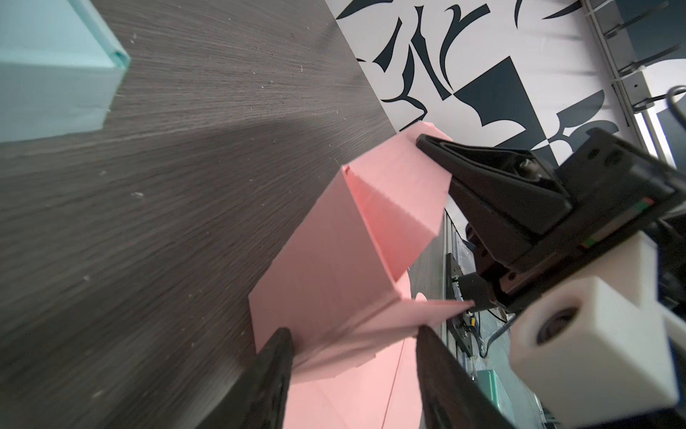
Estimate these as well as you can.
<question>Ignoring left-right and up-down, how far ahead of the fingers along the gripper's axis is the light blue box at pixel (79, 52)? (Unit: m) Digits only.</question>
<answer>0.039</answer>
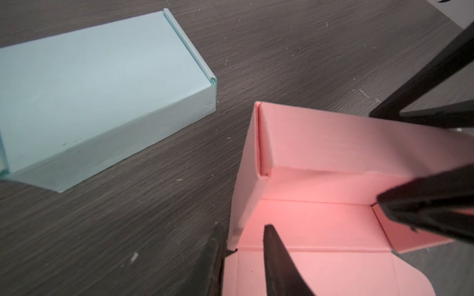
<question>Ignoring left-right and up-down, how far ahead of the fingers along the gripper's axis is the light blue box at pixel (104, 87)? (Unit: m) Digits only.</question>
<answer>0.074</answer>
